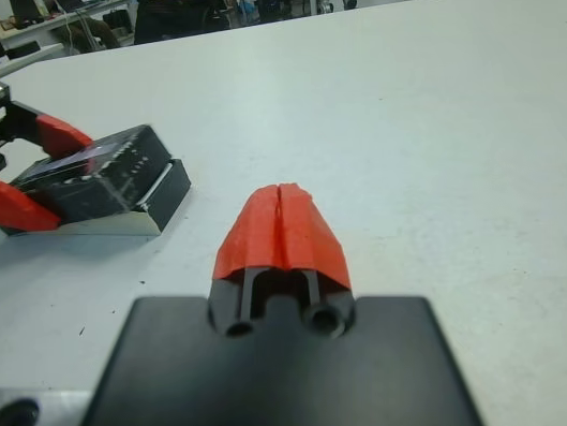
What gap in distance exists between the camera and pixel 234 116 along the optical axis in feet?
0.992

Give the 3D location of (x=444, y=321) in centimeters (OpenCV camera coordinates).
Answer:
(5.7, 3.8, 11.3)

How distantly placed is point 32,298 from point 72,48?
270.9 cm

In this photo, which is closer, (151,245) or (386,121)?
(151,245)

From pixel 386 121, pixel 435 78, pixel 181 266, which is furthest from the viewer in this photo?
pixel 435 78

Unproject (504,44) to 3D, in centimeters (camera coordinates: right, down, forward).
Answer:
(23.0, -17.6, 34.0)

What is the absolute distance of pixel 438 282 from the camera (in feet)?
0.413

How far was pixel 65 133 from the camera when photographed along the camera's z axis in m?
0.201

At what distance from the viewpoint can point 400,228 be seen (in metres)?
0.153

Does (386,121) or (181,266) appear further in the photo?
(386,121)

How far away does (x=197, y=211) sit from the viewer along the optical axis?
190mm

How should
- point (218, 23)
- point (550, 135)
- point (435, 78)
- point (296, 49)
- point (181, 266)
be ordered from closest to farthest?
point (181, 266), point (550, 135), point (435, 78), point (296, 49), point (218, 23)

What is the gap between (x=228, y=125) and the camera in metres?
0.289

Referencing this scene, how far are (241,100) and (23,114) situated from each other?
7.49 inches

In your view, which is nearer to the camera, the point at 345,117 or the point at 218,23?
the point at 345,117

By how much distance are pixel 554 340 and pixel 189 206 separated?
0.179m

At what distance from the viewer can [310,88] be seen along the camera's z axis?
33.0 centimetres

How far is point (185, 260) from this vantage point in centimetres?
15.8

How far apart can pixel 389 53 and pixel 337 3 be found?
2363 mm

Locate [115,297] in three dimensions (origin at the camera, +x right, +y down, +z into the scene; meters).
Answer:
(-0.078, 0.039, 0.146)

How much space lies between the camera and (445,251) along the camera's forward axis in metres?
0.138

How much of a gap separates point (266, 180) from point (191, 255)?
0.071 metres

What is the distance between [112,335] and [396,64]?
13.88 inches
